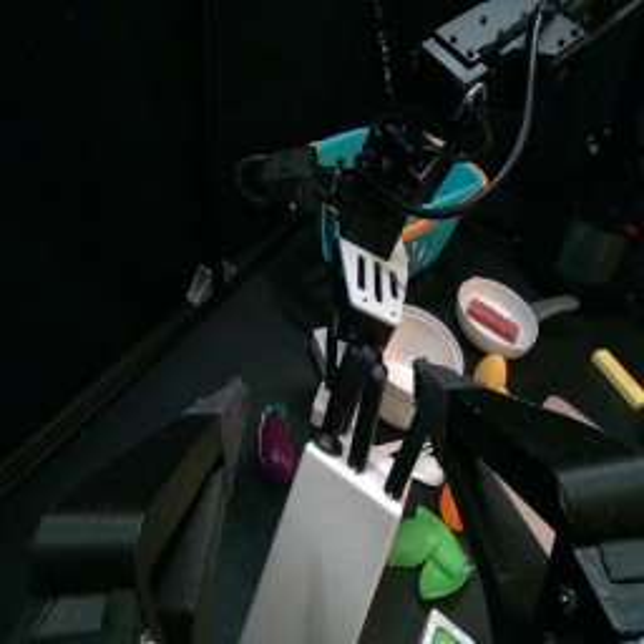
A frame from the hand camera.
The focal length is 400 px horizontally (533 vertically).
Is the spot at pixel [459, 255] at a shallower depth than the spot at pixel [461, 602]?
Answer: No
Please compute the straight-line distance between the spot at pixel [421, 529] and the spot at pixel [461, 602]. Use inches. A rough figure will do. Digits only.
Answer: 2
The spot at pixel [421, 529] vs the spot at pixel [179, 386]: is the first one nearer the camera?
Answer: Yes
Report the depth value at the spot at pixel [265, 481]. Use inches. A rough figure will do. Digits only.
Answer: 15
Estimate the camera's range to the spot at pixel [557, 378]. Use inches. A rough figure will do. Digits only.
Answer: 20
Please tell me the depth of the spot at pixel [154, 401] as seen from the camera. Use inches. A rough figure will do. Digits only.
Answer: 16
